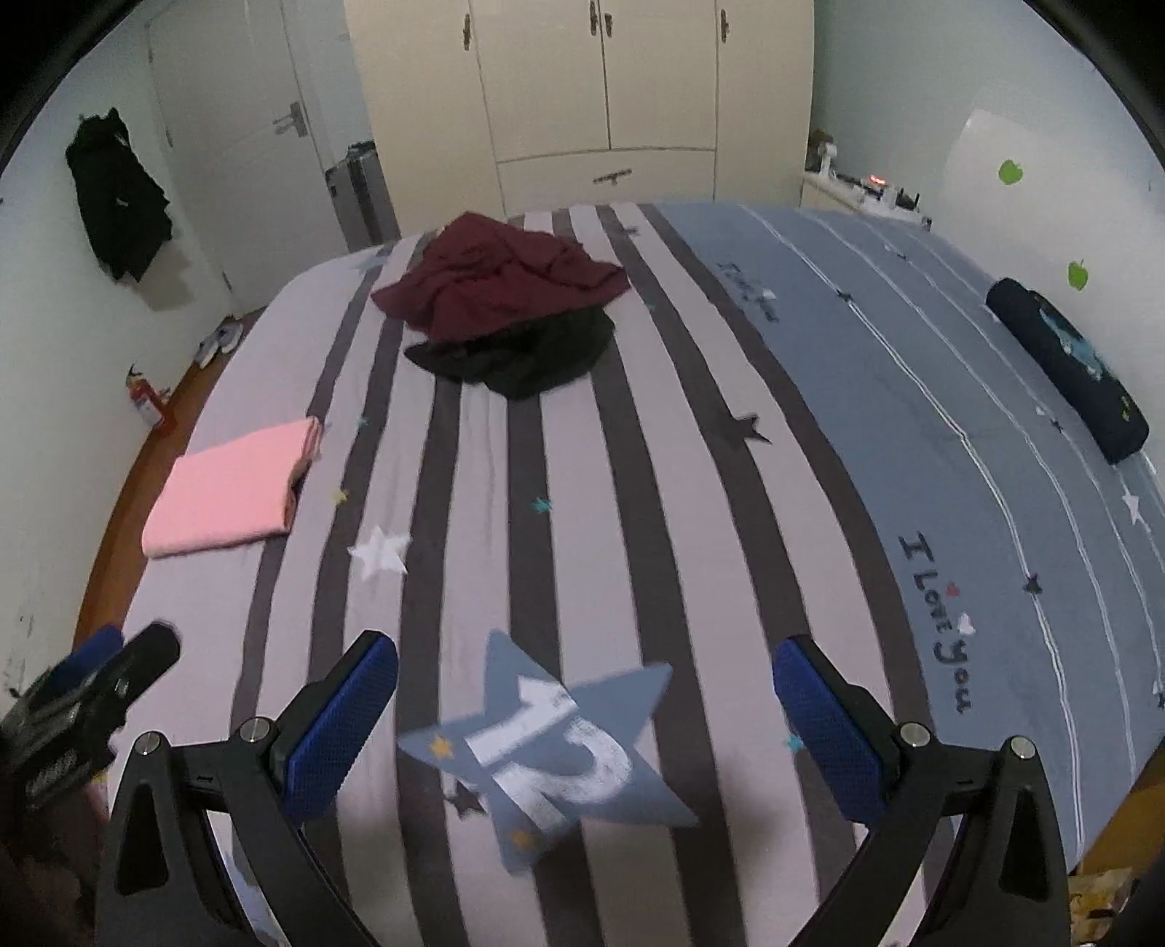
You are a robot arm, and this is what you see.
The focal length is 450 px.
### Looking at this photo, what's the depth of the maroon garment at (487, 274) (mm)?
592 millimetres

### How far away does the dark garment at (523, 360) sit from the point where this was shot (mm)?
515 millimetres

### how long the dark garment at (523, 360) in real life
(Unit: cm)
21.8 centimetres

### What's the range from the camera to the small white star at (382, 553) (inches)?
15.9 inches

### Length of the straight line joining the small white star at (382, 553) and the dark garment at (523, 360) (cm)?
27.5 centimetres

